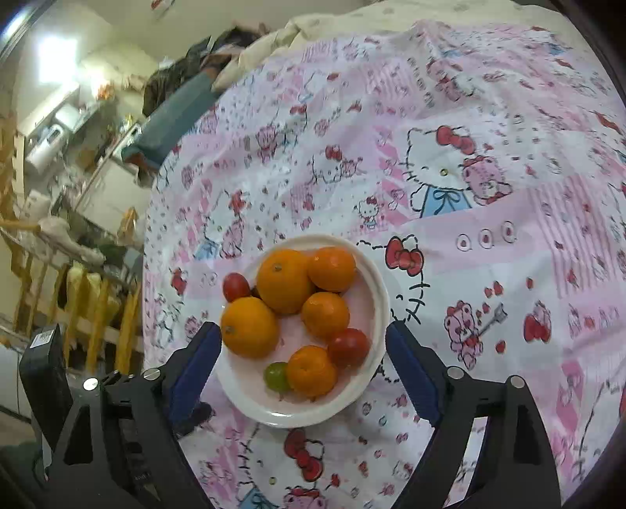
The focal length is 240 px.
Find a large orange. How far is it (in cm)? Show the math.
Location: (283, 283)
Endpoints: (267, 304), (305, 254)
Apparent size = sqrt((305 - 267)^2 + (304 - 254)^2) = 63 px
Physical size ≈ 6.1 cm
Distance from the camera = focal length * physical size / apparent size = 240 * 6.1 / 63 = 23.2 cm
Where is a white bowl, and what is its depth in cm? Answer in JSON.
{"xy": [240, 375], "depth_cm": 23.4}
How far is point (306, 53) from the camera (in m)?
0.47
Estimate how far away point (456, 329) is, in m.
0.15
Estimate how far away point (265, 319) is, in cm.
22.6
